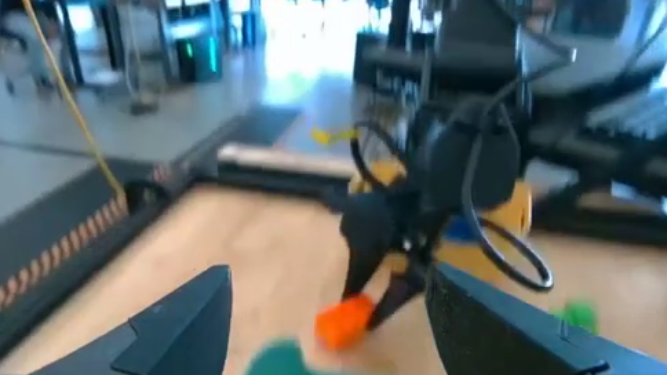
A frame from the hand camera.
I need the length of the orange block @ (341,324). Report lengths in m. Maybe 0.06 m.
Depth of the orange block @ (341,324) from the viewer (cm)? Around 42 cm.
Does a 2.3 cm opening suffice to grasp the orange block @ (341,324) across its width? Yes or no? no
